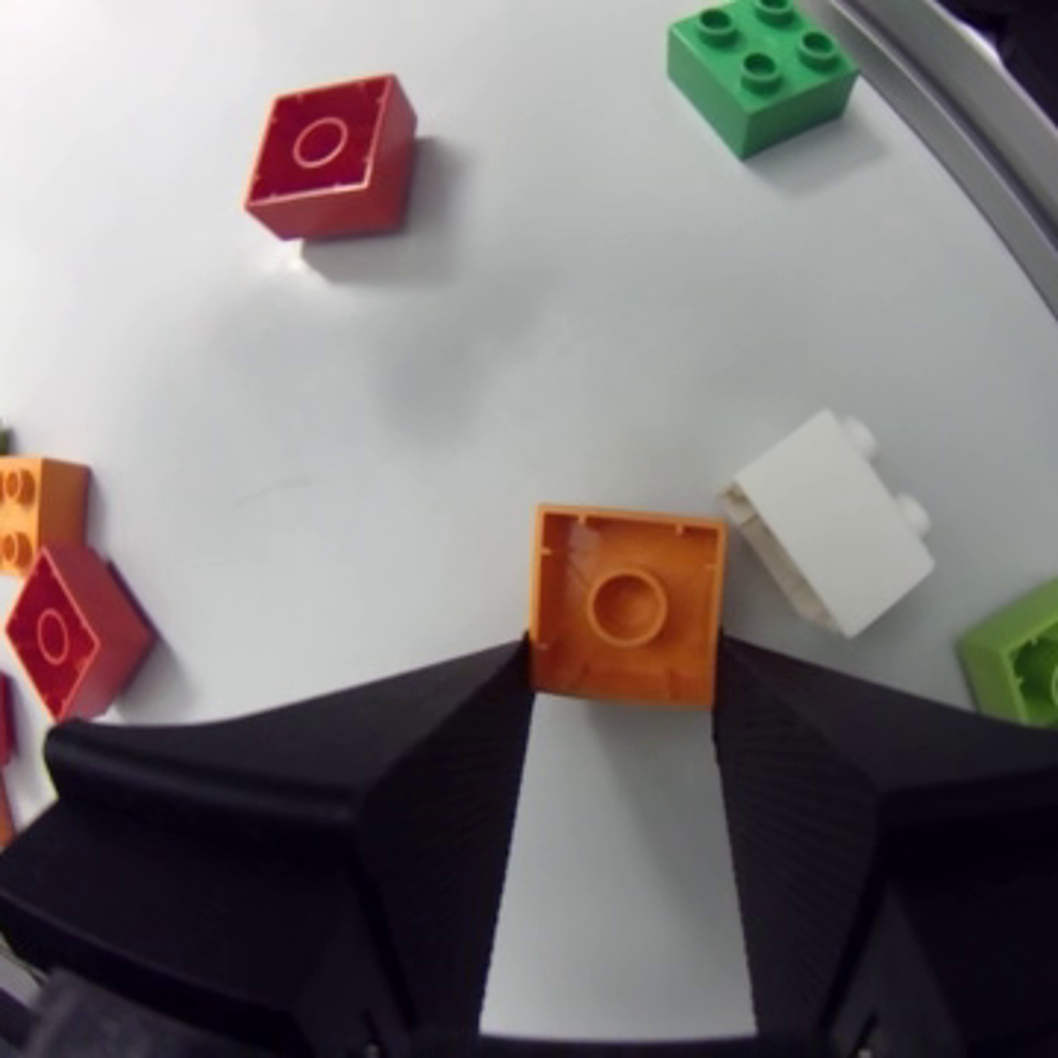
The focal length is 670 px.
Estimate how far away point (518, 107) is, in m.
0.14
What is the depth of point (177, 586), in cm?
13.4
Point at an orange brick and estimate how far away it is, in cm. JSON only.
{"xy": [624, 601], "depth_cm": 11.4}
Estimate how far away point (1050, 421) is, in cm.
13.0
